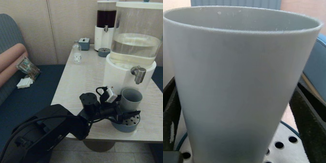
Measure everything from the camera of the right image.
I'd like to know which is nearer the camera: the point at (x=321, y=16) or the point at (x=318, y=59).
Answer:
point at (x=318, y=59)
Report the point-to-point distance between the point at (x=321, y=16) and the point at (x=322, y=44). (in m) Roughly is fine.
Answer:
0.50
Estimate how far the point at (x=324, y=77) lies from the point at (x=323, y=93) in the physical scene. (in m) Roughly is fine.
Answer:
0.07
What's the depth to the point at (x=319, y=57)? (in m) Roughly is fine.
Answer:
0.68
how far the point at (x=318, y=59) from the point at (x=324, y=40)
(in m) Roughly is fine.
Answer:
0.09
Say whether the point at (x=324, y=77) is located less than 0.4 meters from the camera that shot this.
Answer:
No.
